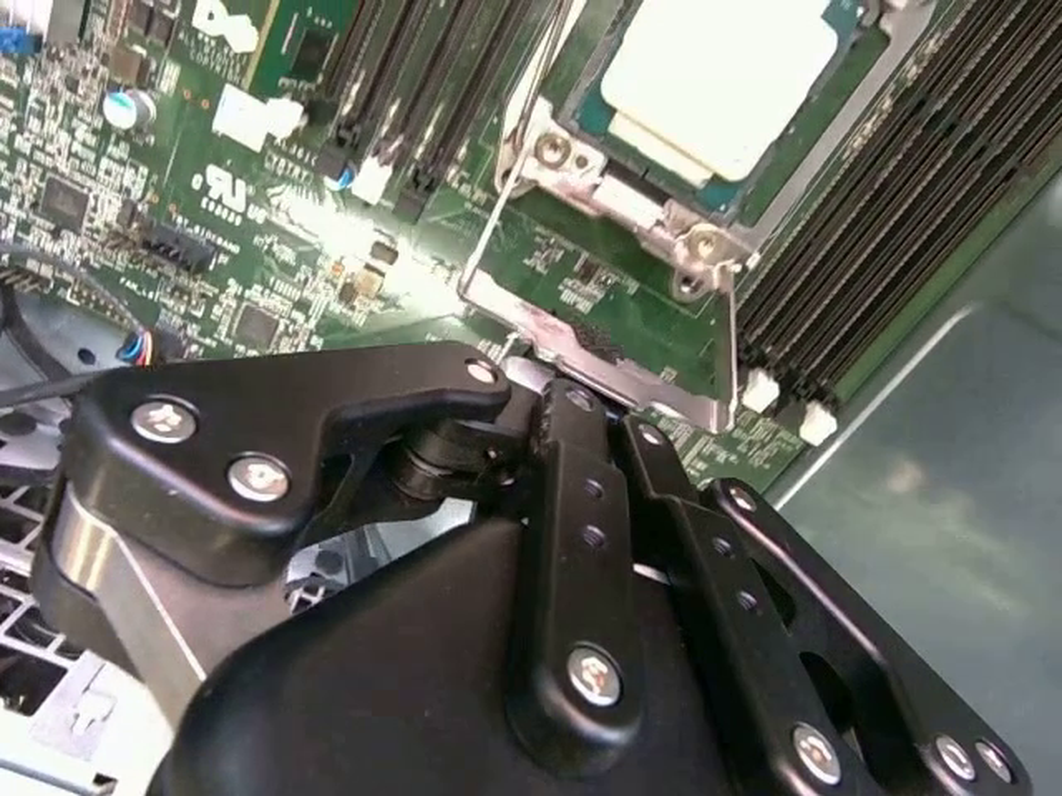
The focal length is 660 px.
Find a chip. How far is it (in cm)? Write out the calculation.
Location: (63, 203)
Edge pixels: (42, 197), (86, 212)
Span in pixels = √((86 − 42)² + (212 − 197)²) = 46 px
True span ≈ 1.2 cm
Depth = focal length × true span / span in pixels = 660 × 1.2 / 46 = 17.2 cm
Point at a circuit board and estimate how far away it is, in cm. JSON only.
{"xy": [311, 266], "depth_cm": 18.3}
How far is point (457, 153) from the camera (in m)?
0.17
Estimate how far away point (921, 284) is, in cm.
17.6
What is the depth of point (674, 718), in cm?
7.0
